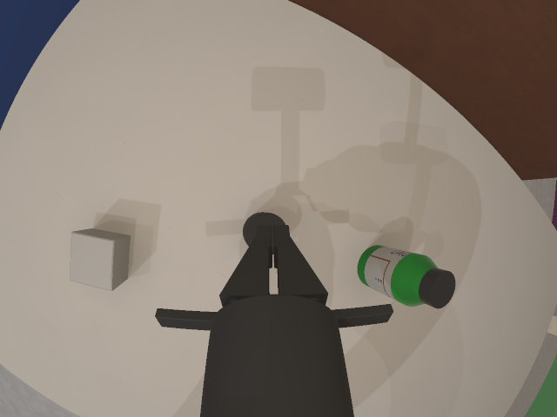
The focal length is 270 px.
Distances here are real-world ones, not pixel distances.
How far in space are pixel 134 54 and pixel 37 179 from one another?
16.2 cm

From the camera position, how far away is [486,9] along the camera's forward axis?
0.278m

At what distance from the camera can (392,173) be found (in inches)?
10.62

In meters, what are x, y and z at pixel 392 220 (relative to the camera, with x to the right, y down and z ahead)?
(0.124, 0.013, 0.270)

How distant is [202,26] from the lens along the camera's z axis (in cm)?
22.6

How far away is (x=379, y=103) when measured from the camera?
0.877 feet

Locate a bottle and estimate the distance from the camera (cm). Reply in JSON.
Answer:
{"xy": [406, 276], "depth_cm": 18.9}

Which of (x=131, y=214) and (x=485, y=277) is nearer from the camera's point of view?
(x=131, y=214)

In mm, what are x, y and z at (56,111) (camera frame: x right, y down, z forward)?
(-230, -100, 194)

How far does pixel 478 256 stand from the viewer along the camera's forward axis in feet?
1.002

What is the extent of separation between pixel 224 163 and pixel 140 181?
0.258 ft

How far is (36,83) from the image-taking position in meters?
0.185

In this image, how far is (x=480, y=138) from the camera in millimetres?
308

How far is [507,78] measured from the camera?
1.274 ft

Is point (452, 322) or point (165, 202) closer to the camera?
point (165, 202)

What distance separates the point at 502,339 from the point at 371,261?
40.7 cm

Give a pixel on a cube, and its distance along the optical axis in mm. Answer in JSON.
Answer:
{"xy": [99, 258], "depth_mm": 171}

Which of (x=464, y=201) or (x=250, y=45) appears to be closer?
(x=250, y=45)

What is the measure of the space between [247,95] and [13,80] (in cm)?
46.4
